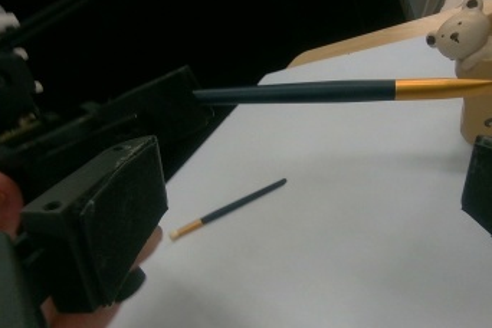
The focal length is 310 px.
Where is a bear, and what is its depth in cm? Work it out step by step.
Pixel: (462, 39)
Endpoints: (452, 16), (476, 63)
Span in the image = √((476 - 452)² + (63 - 16)²) = 53 px
Real span ≈ 3.0 cm
Distance from the camera = focal length · real span / span in the image = 310 · 3.0 / 53 = 17.5 cm
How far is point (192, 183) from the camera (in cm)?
44.6
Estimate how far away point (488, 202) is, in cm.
8.2
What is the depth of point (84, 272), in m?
0.06
